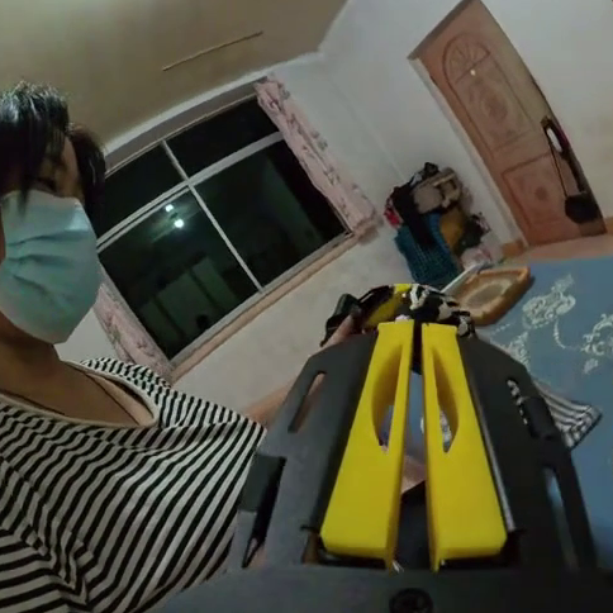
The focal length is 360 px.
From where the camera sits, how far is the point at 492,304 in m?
1.311

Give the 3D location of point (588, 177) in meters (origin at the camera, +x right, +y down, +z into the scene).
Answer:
(2.276, -1.170, 2.264)

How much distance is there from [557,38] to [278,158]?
11.110 feet

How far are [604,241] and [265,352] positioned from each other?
11.569ft

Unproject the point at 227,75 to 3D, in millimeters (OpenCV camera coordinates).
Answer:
(-1117, -2784, 3949)

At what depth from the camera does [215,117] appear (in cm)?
438.1

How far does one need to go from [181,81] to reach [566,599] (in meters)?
4.691

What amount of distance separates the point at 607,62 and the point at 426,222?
2.364 metres

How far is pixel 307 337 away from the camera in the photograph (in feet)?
13.025

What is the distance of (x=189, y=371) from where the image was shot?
3750 mm

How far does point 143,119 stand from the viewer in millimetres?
3897

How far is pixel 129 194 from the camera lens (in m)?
4.199

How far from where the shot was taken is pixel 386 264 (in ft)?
13.601

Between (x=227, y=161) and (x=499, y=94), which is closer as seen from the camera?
(x=499, y=94)

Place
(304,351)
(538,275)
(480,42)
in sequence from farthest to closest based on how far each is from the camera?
(304,351) → (480,42) → (538,275)

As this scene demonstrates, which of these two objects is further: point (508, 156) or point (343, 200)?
point (343, 200)

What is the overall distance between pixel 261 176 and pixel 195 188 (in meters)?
0.819

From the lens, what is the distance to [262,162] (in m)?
4.417

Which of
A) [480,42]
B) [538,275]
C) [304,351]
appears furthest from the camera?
[304,351]

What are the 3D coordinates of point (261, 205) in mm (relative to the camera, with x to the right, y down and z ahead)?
(-581, -1222, 4378)

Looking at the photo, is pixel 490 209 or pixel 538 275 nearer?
pixel 538 275

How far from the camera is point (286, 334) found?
12.989ft

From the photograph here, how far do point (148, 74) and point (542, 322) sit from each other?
4148 mm
